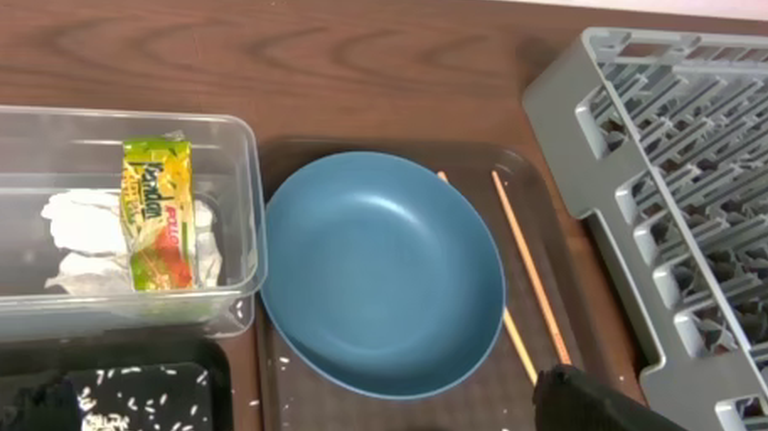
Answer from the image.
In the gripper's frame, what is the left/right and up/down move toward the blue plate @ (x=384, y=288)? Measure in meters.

0.068 m right, 0.195 m down.

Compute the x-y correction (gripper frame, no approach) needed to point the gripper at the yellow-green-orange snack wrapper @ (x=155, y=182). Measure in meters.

0.102 m left, 0.082 m down.

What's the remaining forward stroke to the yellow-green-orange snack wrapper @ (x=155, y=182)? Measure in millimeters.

About 274 mm.

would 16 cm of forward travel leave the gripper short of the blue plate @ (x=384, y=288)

Yes.

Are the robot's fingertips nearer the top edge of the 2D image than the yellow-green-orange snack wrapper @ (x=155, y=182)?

No.

